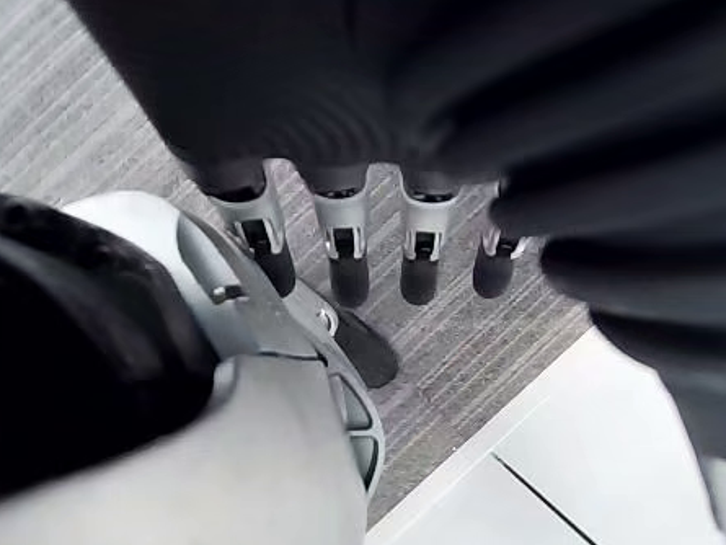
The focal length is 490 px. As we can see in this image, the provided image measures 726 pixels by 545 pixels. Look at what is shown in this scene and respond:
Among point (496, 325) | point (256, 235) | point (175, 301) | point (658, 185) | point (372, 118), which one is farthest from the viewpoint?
point (496, 325)

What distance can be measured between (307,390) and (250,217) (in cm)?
5.2

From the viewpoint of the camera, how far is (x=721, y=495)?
3.06 inches

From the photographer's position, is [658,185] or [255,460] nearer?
[658,185]

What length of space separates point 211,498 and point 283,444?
2.4 centimetres

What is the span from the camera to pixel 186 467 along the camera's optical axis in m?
0.098

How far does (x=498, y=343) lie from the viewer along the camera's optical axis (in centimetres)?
60.3

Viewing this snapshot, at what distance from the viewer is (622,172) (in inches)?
2.27

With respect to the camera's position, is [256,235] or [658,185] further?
[256,235]

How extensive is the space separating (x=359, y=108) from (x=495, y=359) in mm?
565

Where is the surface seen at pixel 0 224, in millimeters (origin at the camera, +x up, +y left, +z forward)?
(9, 69, 108)

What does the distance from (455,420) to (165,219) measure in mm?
511

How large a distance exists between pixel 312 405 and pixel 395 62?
0.101 metres

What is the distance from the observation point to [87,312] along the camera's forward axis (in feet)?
0.346

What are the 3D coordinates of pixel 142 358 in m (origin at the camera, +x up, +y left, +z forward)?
(-0.018, 0.046, 0.111)

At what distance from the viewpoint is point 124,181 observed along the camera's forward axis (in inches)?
25.23

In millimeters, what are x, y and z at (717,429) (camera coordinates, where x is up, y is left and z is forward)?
(-24, -55, 68)

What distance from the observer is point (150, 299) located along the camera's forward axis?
0.407 feet

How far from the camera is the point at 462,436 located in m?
0.594

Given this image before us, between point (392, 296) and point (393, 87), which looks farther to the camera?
point (392, 296)

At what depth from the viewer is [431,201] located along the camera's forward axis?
145mm

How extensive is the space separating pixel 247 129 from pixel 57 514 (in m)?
0.068

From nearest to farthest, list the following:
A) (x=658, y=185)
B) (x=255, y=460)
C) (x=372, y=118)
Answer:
(x=658, y=185)
(x=372, y=118)
(x=255, y=460)
